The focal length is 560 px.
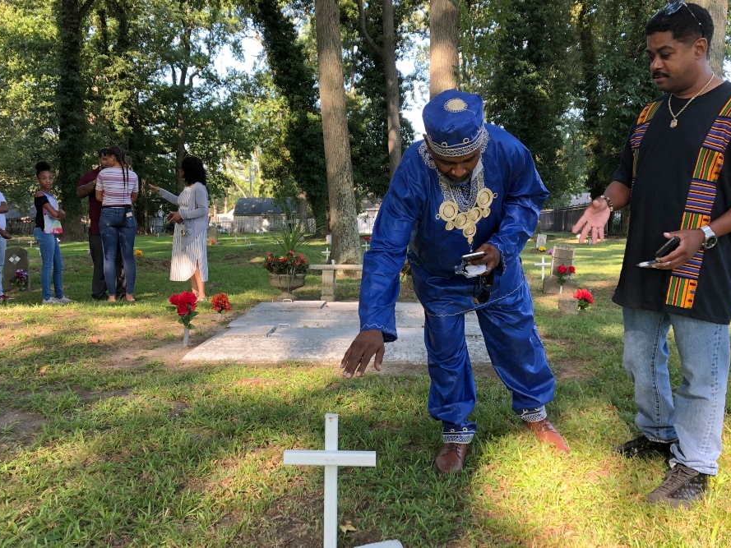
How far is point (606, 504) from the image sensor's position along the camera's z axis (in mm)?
2451

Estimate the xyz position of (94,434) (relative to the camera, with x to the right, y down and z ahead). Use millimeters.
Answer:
(-1540, 913, 3198)

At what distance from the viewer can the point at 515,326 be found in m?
2.80

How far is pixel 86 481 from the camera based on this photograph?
2.66 meters

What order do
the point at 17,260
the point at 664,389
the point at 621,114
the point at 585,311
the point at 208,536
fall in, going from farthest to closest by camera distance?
the point at 621,114
the point at 17,260
the point at 585,311
the point at 664,389
the point at 208,536

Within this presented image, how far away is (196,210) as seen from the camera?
23.1 ft

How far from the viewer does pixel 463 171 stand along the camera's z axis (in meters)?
2.48

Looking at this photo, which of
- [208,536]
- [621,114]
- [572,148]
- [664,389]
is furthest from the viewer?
[572,148]

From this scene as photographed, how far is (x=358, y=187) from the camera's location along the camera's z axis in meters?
27.1

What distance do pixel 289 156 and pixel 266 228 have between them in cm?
4752

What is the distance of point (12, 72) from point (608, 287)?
30.9 meters

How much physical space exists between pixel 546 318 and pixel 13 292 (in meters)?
7.74

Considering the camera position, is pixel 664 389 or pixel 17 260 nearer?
pixel 664 389

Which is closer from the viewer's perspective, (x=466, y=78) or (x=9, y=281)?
(x=9, y=281)

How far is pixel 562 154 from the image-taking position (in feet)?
139

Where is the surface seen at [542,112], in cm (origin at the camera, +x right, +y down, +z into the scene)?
(805, -734, 2581)

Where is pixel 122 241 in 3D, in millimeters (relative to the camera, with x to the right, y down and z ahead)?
(-3194, -431, 7375)

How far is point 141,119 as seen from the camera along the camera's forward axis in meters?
31.3

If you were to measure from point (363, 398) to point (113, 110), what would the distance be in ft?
97.0

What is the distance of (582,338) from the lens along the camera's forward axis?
18.5 feet

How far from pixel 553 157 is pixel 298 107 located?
1216 cm

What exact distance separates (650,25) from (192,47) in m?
37.6

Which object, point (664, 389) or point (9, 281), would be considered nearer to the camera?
point (664, 389)
